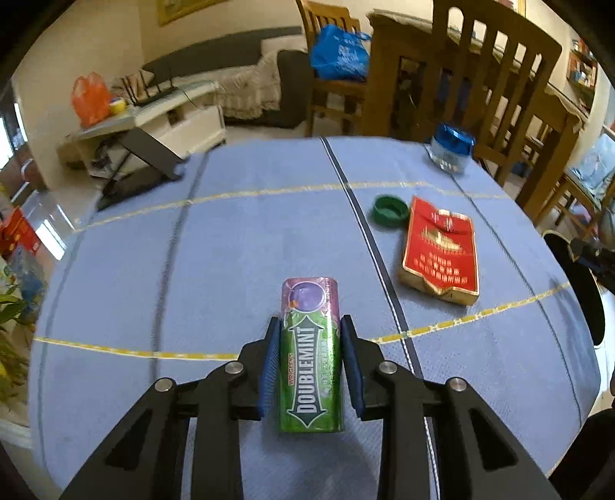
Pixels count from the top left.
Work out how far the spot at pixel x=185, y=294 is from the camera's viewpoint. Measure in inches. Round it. Somewhere near 6 inches.
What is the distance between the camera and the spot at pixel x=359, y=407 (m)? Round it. The depth is 0.06 metres.
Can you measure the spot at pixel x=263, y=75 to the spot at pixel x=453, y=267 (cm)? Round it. About 156 centimetres.
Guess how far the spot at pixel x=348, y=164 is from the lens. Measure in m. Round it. 0.26 metres.
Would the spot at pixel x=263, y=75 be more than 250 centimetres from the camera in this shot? No.
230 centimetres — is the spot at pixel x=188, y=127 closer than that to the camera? Yes.
